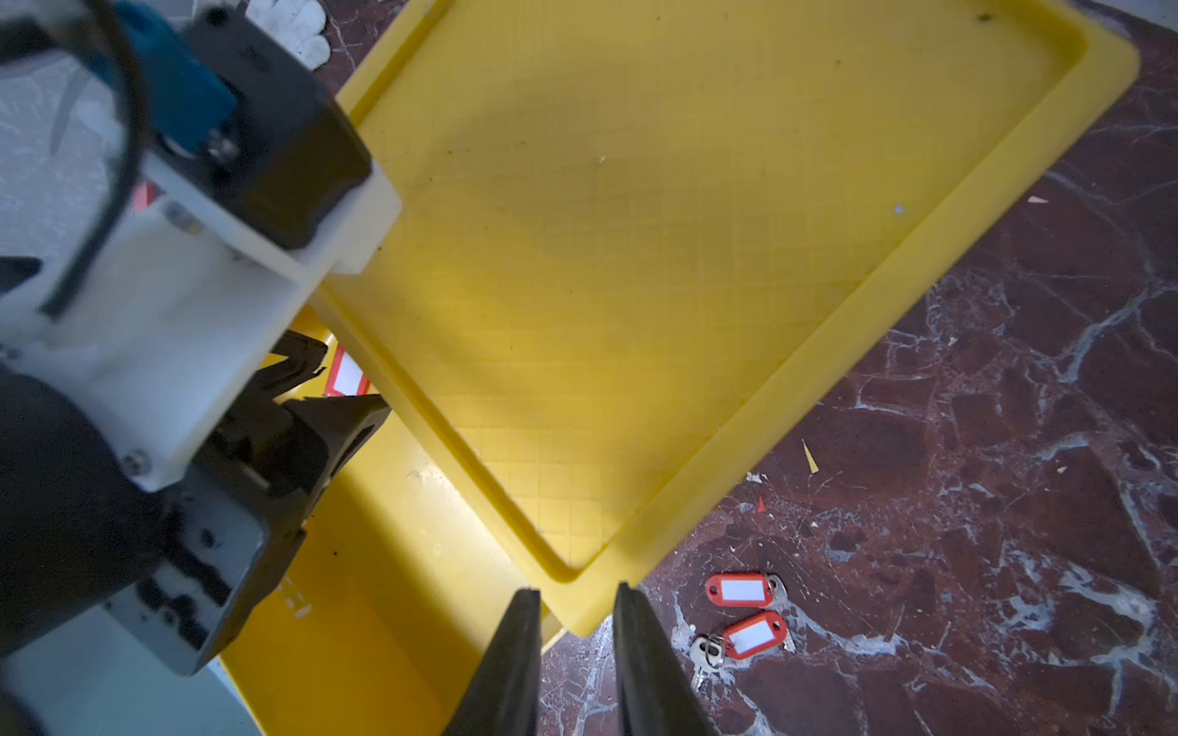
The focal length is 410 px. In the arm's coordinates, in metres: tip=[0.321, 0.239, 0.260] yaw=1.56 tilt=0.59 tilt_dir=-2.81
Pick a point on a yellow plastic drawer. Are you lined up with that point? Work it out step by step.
Yellow plastic drawer: at (693, 185)
Where the gripper would land: (597, 566)
Offset right in the image ≈ 0.029 m
Offset up in the image ≈ 0.105 m
Image right, in the arm's axes = (cos(yaw), sin(yaw)) = (cos(1.56), sin(1.56)) = (0.011, 1.000)
Image up, in the arm's axes = (-sin(yaw), cos(yaw)) = (-1.000, 0.011)
Move = offset right * image right + offset up * image up = 0.029 * (0.011, 1.000) + 0.105 * (-1.000, 0.011) = (-0.105, 0.030) m
Goal = tip + move = (0.321, 0.239) + (-0.105, 0.030) = (0.216, 0.269) m
Distance to move = sqrt((-0.105)^2 + 0.030^2) = 0.109 m
Lined up (within 0.02 m)? 0.109 >= 0.02, so no
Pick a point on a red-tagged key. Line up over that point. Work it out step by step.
Red-tagged key: at (762, 632)
Where the gripper would land: (597, 566)
Offset right in the image ≈ 0.087 m
Offset up in the image ≈ -0.112 m
Image right, in the arm's axes = (cos(yaw), sin(yaw)) = (cos(1.56), sin(1.56)) = (0.011, 1.000)
Image up, in the arm's axes = (-sin(yaw), cos(yaw)) = (-1.000, 0.011)
Move = offset right * image right + offset up * image up = 0.087 * (0.011, 1.000) + (-0.112) * (-1.000, 0.011) = (0.113, 0.086) m
Goal = tip + move = (0.321, 0.239) + (0.113, 0.086) = (0.434, 0.325) m
Distance to move = sqrt(0.113^2 + 0.086^2) = 0.142 m
Lined up before the move (within 0.02 m)? 0.142 >= 0.02, so no
